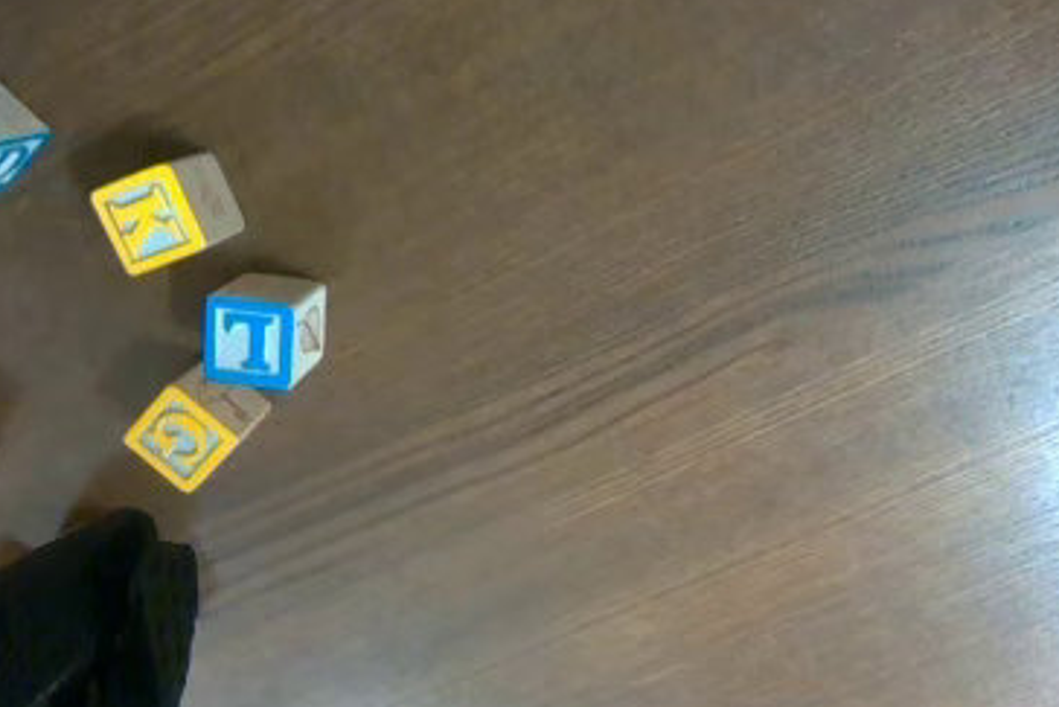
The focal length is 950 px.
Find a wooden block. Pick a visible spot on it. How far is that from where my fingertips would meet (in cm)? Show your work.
Where the fingertips would meet: pixel (627, 571), depth ≈ 9.5 cm
Wooden block: pixel (167, 210), depth ≈ 30.7 cm
Ahead = object depth - fingertip depth = 30.7 - 9.5 = 21.2 cm
Right of the fingertips ≈ -15.0 cm
Down from the fingertips ≈ -3.9 cm
Straight-line distance = sqrt(ahead^2 + right^2 + down^2) = sqrt(21.2^2 + (-15.0)^2 + (-3.9)^2) = 26.3 cm
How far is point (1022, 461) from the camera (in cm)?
34.7
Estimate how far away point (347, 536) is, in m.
0.364
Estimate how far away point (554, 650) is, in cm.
37.1
